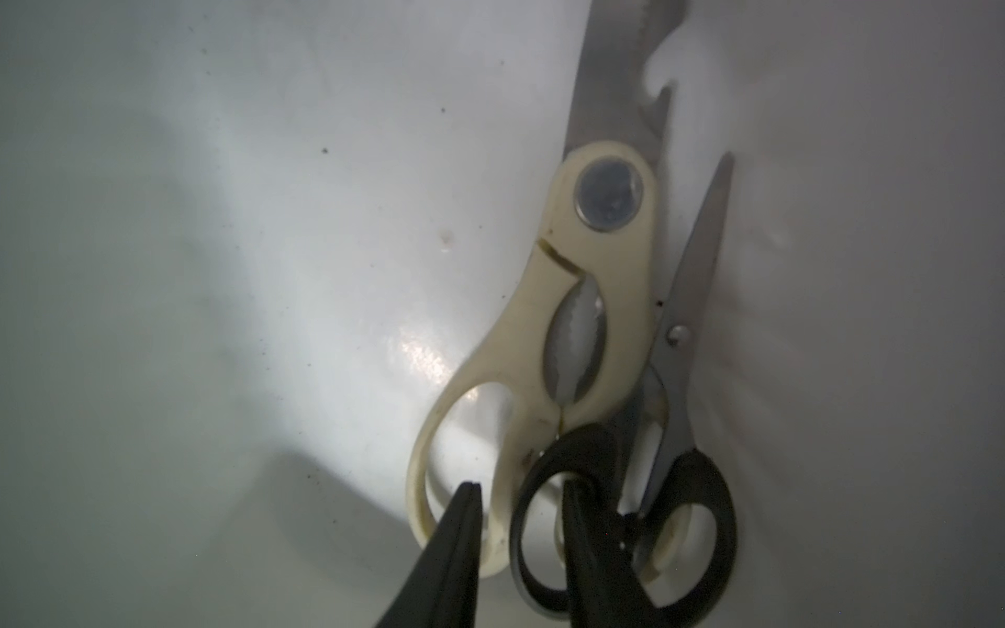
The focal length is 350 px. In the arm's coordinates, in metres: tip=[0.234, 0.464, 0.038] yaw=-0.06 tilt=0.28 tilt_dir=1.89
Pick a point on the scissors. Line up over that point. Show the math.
Scissors: pixel (591, 452)
Where the gripper would land: (507, 496)
Error right in the picture: about 0.022 m
Error up in the picture: about 0.016 m
Picture right, in the arm's axes = (cos(yaw), sin(yaw)) = (cos(-0.06), sin(-0.06)) = (0.998, -0.060)
Picture up, in the arm's axes = (-sin(yaw), cos(yaw)) = (0.060, 0.998)
Move = error right * picture right + error up * picture up = 0.022 * (0.998, -0.060) + 0.016 * (0.060, 0.998) = (0.023, 0.015) m
New position = tip + move = (0.234, 0.464) + (0.023, 0.015) = (0.257, 0.479) m
Distance to move = sqrt(0.023^2 + 0.015^2) = 0.027 m
Lined up before moving (within 0.02 m)? 0.027 >= 0.02, so no
